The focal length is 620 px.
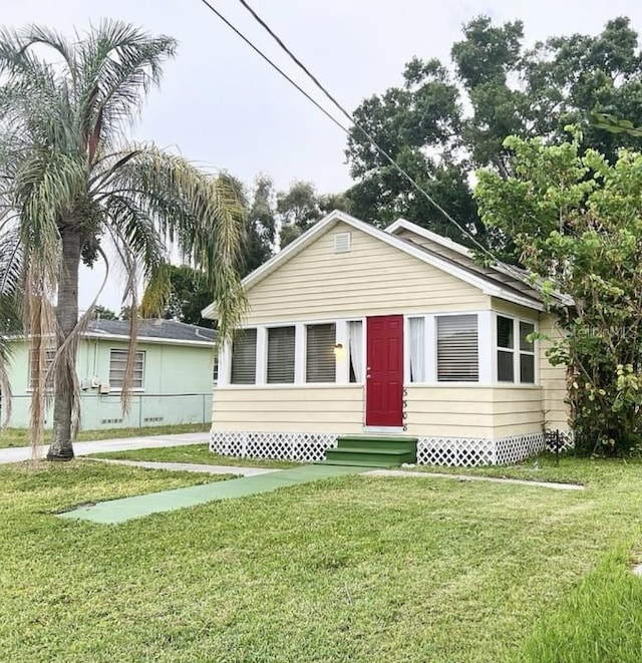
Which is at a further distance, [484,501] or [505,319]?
[505,319]

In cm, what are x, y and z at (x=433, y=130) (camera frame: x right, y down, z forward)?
(456, -810, 2519)

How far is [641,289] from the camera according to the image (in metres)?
10.1

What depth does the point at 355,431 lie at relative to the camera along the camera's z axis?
10.7m

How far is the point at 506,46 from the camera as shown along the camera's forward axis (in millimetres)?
25422

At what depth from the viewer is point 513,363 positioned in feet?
35.3

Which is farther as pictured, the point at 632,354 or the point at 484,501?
the point at 632,354

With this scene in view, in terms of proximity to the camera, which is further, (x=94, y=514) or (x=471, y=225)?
(x=471, y=225)

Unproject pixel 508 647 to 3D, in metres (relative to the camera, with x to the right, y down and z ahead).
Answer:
(0.88, 1.49, 2.94)

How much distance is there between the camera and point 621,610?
327 cm

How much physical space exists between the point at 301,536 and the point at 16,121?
7.38 metres

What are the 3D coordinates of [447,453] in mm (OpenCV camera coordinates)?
(2036, 1964, 10008)

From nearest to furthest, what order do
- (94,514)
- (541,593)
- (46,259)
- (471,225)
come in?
(541,593)
(94,514)
(46,259)
(471,225)

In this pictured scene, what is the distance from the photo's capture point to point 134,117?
9805 millimetres

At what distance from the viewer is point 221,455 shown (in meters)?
11.5

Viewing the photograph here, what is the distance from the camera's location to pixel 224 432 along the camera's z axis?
38.8 feet

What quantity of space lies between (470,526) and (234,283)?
17.1ft

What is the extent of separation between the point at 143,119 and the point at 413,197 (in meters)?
16.1

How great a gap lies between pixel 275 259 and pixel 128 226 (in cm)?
286

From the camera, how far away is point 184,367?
799 inches

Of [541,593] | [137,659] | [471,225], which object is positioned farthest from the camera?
[471,225]

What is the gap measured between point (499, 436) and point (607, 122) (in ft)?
29.3

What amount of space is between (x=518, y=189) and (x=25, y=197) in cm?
768
